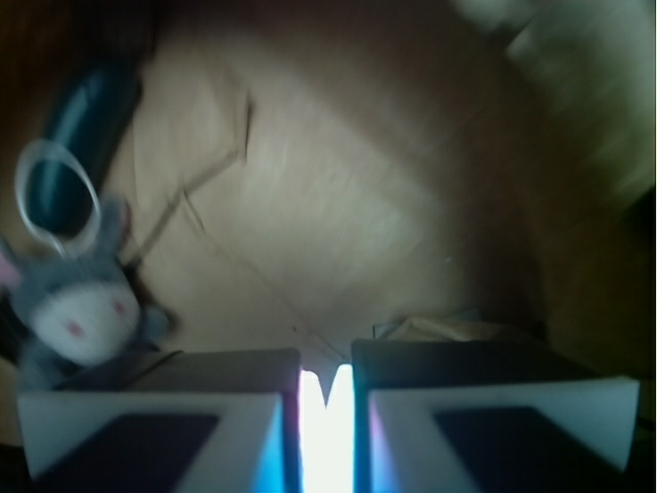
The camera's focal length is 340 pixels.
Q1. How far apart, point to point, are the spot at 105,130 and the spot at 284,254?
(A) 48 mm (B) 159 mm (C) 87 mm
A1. C

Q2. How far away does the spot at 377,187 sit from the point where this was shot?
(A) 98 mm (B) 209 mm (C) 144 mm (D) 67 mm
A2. C

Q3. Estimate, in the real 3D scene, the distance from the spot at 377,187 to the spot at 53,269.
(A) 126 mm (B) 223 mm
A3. A

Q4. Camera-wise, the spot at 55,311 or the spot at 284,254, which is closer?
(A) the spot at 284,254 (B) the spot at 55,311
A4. B

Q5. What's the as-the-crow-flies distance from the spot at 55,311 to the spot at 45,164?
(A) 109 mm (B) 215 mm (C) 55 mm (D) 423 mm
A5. C

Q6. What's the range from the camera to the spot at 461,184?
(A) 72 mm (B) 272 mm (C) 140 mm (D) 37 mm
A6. C

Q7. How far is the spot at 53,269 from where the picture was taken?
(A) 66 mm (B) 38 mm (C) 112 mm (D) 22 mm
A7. C

